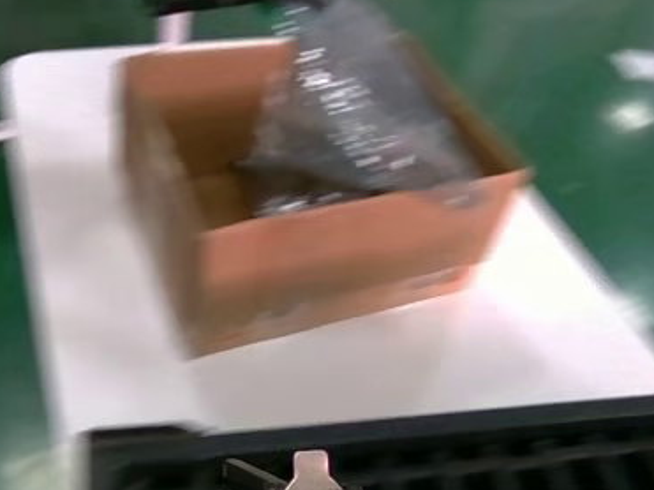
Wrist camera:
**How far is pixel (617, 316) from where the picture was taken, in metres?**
0.761

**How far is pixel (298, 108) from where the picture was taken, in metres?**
0.424

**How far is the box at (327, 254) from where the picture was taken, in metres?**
0.592

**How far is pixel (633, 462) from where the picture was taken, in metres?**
0.498

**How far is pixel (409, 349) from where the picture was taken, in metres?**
0.677

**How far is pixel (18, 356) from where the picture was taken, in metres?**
1.344

